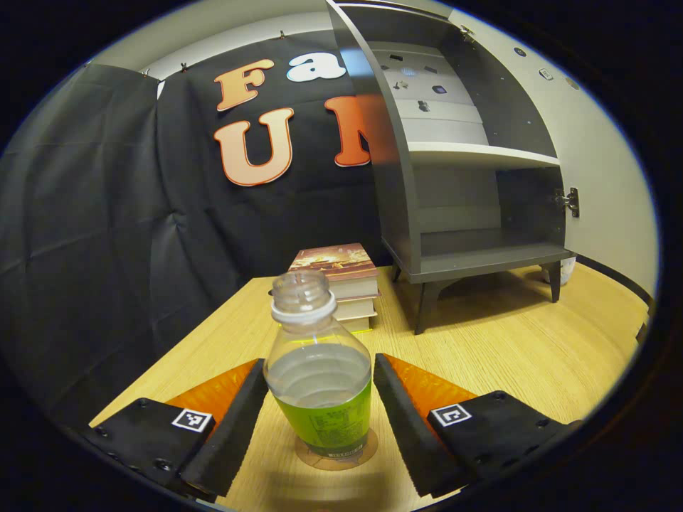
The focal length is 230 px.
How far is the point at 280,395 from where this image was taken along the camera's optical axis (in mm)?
100

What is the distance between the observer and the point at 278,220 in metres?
0.759

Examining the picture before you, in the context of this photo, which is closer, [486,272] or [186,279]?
[486,272]

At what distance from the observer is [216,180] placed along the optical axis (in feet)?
2.377

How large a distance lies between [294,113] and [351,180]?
0.344 m

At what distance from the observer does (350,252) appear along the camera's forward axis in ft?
1.707

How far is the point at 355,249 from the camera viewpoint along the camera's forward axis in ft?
1.778

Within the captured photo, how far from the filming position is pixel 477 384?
0.219 metres

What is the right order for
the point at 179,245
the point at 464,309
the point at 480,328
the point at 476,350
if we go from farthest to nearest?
1. the point at 179,245
2. the point at 464,309
3. the point at 480,328
4. the point at 476,350

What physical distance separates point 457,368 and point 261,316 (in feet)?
1.448

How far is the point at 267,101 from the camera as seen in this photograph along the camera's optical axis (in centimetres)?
61.0

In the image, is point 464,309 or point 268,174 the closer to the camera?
point 464,309

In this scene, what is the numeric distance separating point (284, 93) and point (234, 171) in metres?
0.387

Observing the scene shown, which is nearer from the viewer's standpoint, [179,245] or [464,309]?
[464,309]

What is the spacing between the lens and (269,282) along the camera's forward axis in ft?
2.475

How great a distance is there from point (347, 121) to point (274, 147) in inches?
10.29

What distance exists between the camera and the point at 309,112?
0.620 metres

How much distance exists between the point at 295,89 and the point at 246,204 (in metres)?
0.532

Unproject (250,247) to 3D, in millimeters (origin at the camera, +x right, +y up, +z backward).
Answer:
(-345, 39, -812)

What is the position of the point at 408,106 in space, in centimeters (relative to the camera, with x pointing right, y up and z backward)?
(19.8, 46.4, -47.9)

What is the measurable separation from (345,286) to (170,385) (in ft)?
1.213

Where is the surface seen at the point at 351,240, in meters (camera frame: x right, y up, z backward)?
(0.035, 0.058, -0.755)

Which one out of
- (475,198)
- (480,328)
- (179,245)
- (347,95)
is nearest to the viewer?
(480,328)
